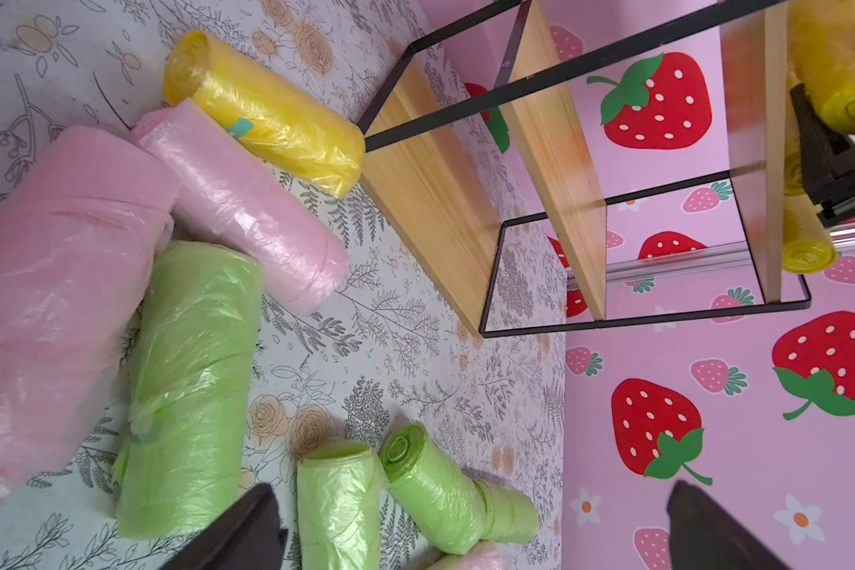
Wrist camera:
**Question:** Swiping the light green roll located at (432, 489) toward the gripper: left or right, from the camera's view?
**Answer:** Right.

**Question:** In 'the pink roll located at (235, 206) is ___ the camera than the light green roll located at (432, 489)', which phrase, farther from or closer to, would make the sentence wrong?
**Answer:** Farther from.

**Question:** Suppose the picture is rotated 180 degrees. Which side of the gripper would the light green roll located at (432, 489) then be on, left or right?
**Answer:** Right.

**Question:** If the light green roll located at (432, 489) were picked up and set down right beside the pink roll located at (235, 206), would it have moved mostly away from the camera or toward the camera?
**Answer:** Toward the camera.

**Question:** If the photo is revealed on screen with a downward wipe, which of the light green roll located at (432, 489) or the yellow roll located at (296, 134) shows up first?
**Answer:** The yellow roll.

